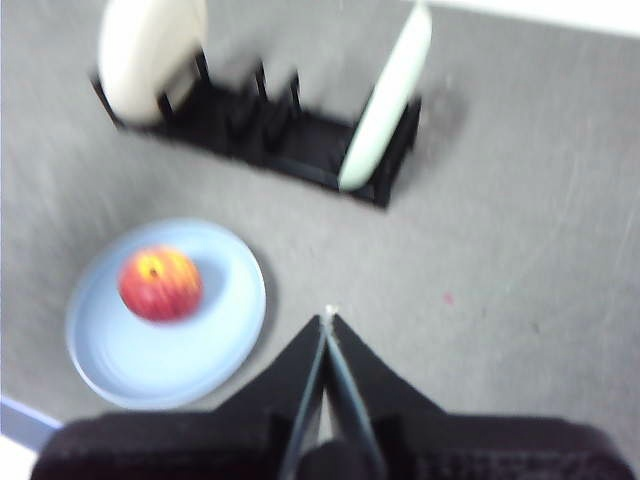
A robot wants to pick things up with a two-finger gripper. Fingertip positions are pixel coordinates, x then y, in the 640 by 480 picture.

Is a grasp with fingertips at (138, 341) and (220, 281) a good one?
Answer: No

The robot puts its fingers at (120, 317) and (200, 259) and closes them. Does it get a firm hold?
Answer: Yes

